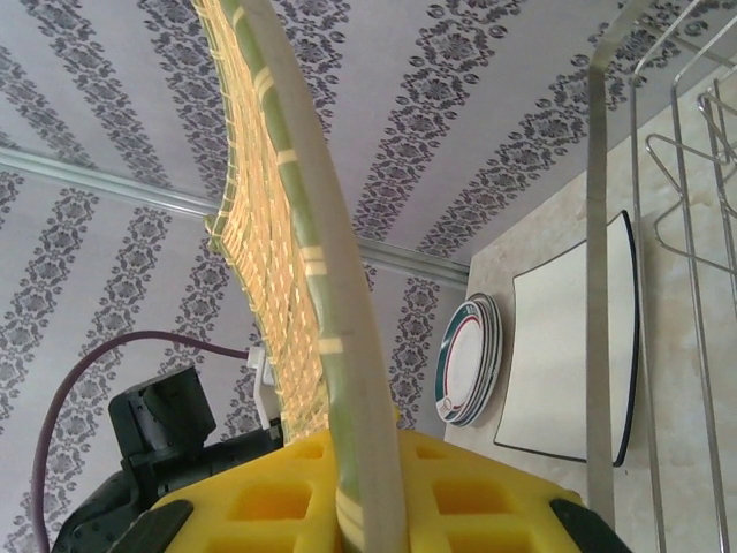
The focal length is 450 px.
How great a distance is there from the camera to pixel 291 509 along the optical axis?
2.75 inches

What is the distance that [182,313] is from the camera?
81.6 cm

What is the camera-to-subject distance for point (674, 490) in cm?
30.7

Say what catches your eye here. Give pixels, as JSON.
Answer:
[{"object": "yellow woven square plate", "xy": [288, 255]}]

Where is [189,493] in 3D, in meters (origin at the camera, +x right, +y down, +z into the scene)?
(-0.026, 0.031, 0.066)

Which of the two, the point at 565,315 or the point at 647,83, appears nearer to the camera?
the point at 647,83

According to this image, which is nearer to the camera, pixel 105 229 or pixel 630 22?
pixel 630 22

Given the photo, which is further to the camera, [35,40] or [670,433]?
[35,40]

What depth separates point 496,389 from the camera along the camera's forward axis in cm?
61.4

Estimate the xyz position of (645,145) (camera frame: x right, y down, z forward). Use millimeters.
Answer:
(256, -125, 415)

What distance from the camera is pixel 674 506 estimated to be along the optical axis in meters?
0.304

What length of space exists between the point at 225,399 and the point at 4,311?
0.405m

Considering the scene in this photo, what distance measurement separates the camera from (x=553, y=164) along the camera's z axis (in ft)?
1.747

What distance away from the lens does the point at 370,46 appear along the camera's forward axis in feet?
1.400

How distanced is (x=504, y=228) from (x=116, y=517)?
2.011ft

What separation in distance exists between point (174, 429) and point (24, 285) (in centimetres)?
62.5

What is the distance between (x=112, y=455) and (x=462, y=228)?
0.691m

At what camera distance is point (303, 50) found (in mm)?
449
